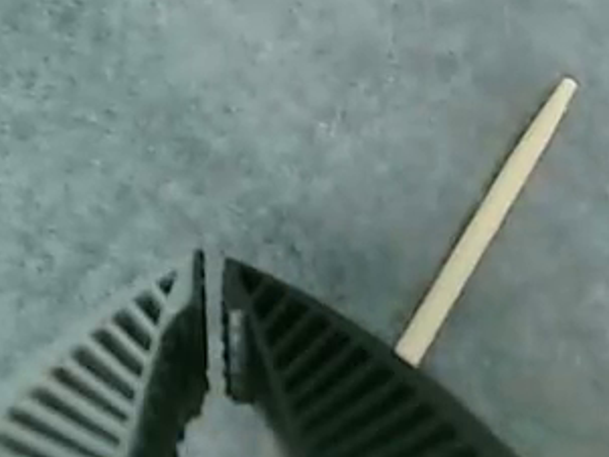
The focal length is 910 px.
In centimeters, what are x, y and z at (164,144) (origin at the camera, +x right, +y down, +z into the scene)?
(-3.0, -1.8, 19.2)

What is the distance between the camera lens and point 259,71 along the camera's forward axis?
0.20 m

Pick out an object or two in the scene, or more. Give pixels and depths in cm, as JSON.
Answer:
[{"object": "single chopstick", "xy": [486, 211], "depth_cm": 21.2}]

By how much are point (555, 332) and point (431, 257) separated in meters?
0.03

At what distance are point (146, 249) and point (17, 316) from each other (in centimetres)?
2.9

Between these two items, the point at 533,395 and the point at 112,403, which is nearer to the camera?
the point at 112,403

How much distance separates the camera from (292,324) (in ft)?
0.39

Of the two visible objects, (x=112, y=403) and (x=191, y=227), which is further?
(x=191, y=227)

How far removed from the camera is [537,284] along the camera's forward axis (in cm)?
21.5

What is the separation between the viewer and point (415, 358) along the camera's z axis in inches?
8.06

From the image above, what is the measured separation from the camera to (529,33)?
21.8 centimetres

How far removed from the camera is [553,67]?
0.22 meters

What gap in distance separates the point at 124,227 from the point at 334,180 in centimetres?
4.7

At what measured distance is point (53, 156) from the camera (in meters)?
0.19

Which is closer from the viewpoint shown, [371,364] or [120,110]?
[371,364]

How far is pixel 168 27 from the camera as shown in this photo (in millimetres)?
194

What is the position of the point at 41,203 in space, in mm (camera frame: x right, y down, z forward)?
(-54, -5, 185)

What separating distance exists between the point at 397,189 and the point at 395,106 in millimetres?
19
